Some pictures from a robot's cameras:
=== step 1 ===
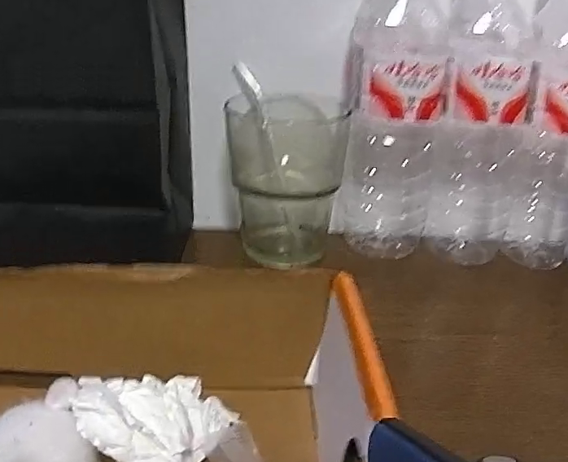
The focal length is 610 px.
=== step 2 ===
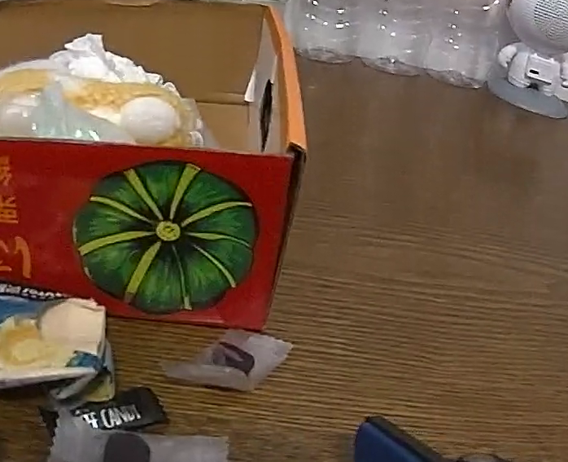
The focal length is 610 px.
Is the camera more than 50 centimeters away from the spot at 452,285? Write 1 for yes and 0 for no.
0
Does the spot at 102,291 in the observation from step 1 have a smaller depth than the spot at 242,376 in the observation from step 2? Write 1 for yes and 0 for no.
0
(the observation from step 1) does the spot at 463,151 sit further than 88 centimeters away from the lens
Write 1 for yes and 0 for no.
0
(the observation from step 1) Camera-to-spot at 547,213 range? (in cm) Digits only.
44.2
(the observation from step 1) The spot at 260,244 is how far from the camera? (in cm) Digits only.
43.2
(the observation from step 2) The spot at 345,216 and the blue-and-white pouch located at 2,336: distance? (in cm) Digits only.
18.0
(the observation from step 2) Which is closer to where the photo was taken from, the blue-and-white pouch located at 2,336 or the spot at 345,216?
blue-and-white pouch located at 2,336
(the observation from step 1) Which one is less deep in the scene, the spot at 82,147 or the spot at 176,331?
spot at 176,331
